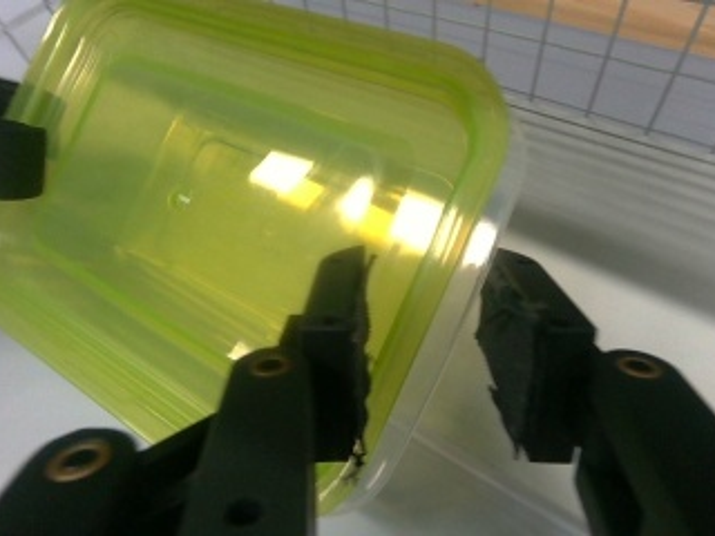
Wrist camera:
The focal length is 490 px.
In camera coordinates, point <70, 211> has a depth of 17 centimetres.
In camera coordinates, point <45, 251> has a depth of 17 centimetres.
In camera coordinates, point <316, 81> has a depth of 16 centimetres.
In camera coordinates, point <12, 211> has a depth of 18 centimetres.
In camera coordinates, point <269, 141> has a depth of 16 centimetres.
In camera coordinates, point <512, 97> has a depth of 22 centimetres.
